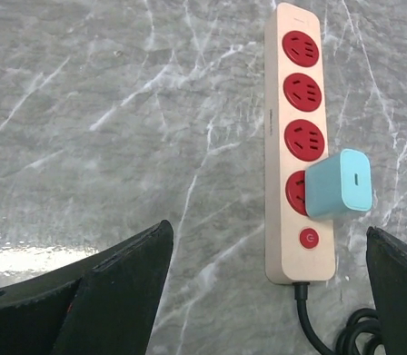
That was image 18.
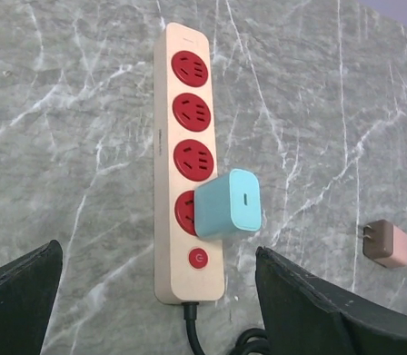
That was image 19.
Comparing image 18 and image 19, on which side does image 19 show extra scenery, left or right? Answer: right
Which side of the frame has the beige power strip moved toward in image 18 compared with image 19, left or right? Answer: right
